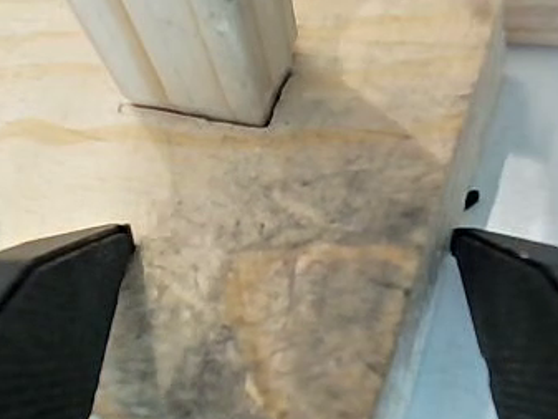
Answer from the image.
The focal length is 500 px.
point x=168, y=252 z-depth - 0.097m
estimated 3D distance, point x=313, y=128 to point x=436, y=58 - 0.027m
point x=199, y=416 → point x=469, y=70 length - 0.078m
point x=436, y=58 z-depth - 0.096m
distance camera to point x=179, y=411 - 0.084m
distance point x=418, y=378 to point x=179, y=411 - 0.047m
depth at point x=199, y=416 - 0.082m
